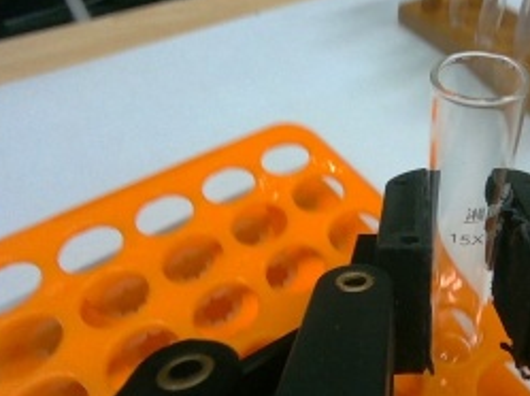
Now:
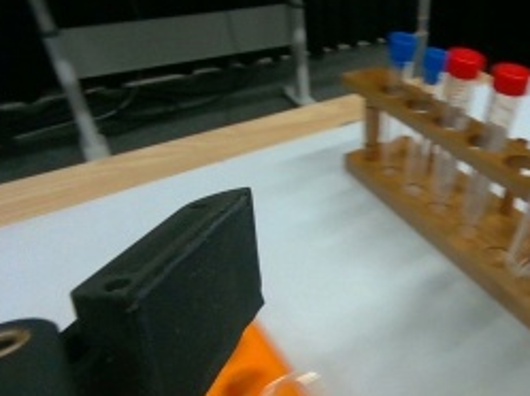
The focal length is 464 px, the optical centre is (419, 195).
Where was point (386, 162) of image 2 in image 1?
[452, 14]
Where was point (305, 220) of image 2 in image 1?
[364, 75]
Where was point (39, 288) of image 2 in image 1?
[77, 143]
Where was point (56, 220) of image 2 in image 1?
[80, 73]
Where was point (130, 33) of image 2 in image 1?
out of view
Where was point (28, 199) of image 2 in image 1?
[42, 55]
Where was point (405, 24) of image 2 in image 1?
out of view
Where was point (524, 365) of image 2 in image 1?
out of view
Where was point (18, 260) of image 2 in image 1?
[47, 115]
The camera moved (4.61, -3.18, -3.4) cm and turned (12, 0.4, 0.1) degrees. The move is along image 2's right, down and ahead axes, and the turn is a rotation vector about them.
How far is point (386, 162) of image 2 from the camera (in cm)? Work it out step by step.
Same point in image 1: (452, 14)
Lens distortion: small
Corrected for the turn = (452, 14) rotated by (-12, -0.4, -0.1) degrees = (447, 119)
Parallax in x = 447 − 386 = 61 px
Pixels from centre = 447 − 419 = 28 px
Depth = (focal length × move right − pixels from centre × move ahead) / parallax = (464 × 4.61 − 28 × (-3.4)) / 61 = (2139.04 − (-95.2)) / 61 = 2234.24 / 61 = 36.6 cm
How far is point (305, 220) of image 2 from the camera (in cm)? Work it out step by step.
Same point in image 1: (364, 75)
Lens distortion: small
Corrected for the turn = (364, 75) rotated by (-12, -0.4, -0.1) degrees = (362, 175)
Parallax in x = 362 − 305 = 57 px
Pixels from centre = 362 − 419 = -57 px
Depth = (focal length × move right − pixels from centre × move ahead) / parallax = (464 × 4.61 − (-57) × (-3.4)) / 57 = (2139.04 − 193.8) / 57 = 1945.24 / 57 = 34.1 cm
